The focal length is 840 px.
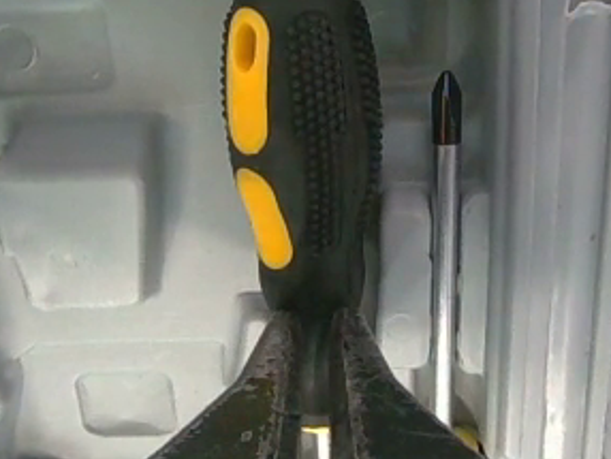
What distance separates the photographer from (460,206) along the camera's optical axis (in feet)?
0.420

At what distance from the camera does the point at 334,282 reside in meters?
0.127

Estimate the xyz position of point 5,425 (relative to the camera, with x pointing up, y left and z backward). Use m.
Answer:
(-0.037, 0.057, -0.158)

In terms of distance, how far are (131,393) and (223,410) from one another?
0.201 feet

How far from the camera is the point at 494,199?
0.404ft

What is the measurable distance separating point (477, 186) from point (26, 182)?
0.068m

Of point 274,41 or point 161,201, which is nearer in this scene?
point 274,41

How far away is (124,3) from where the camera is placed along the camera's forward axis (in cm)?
12.4

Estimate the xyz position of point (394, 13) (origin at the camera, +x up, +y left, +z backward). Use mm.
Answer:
(32, -13, -125)

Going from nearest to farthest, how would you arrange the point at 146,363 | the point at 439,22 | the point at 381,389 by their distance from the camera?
the point at 381,389 → the point at 439,22 → the point at 146,363

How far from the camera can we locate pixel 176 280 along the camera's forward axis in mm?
139

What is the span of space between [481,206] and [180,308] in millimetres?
53

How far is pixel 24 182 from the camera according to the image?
0.415 ft

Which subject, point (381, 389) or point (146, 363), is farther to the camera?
point (146, 363)

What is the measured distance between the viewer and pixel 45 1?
0.124 m

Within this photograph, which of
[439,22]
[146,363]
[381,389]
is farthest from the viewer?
[146,363]

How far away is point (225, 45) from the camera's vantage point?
12.0 centimetres

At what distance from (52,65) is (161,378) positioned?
5.8cm

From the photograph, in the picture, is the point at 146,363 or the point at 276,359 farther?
the point at 146,363

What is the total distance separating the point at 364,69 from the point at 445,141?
0.055 ft

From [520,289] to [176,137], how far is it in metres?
0.057

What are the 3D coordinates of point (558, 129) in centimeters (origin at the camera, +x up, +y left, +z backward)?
(1.4, -3.5, -11.4)

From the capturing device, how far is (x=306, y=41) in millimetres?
113
